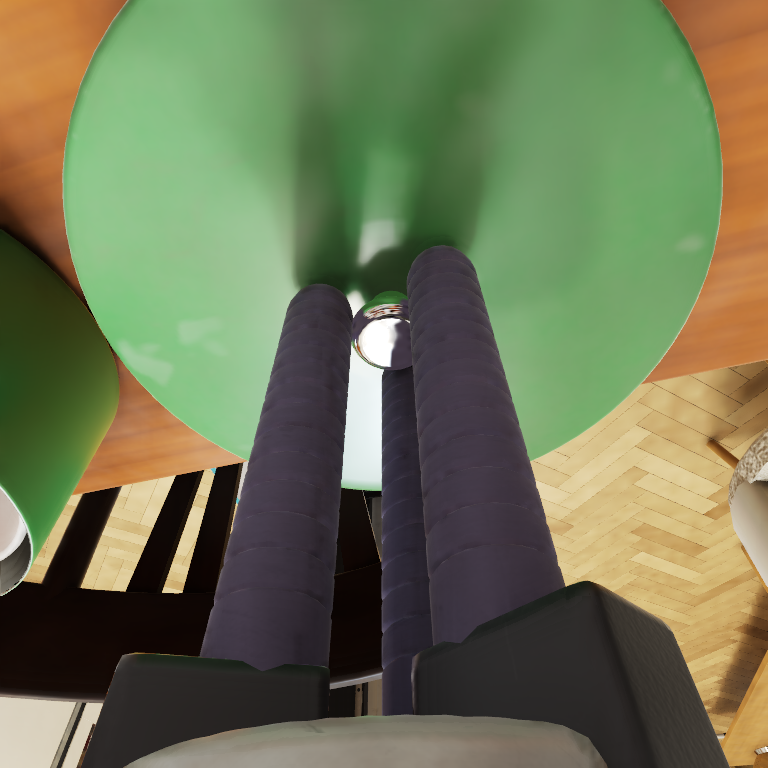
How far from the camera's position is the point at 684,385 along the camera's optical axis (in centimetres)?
127.1

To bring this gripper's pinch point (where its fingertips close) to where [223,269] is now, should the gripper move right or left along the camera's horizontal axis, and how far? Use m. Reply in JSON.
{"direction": "left", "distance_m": 0.043}

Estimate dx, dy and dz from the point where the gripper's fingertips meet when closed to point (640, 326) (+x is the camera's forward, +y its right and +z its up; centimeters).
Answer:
(0.6, 7.1, -0.4)

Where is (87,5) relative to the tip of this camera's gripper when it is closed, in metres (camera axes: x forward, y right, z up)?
(0.013, -0.090, 0.093)

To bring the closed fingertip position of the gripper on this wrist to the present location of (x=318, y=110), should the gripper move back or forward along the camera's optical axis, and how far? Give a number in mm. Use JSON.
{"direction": "back", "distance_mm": 31}

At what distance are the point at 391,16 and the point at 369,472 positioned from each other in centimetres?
13.7

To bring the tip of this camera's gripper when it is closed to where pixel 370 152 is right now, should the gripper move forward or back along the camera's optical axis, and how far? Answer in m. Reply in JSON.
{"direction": "back", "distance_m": 0.026}

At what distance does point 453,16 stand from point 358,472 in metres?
0.139

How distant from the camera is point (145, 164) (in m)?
0.116

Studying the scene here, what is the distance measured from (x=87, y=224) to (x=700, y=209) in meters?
0.149

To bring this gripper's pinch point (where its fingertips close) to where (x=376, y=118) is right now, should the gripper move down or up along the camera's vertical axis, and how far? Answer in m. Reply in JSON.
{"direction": "up", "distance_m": 0.037}

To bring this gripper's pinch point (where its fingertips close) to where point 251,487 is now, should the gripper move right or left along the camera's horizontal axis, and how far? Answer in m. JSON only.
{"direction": "left", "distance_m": 0.023}

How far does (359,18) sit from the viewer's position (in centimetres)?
9.8

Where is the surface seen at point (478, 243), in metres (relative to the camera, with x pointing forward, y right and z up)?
(0.127, 0.023, 0.035)

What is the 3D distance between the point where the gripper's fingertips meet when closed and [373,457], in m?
0.063

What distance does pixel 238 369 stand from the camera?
155mm

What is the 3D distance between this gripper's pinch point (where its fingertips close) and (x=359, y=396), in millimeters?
34

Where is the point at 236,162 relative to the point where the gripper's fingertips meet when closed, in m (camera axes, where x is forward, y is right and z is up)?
(-0.024, -0.035, 0.030)

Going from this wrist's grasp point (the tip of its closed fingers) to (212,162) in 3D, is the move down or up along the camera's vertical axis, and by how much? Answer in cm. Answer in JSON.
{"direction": "up", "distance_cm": 3.0}

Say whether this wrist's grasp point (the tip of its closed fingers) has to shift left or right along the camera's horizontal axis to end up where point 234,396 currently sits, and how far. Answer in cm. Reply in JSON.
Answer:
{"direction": "left", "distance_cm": 4.9}
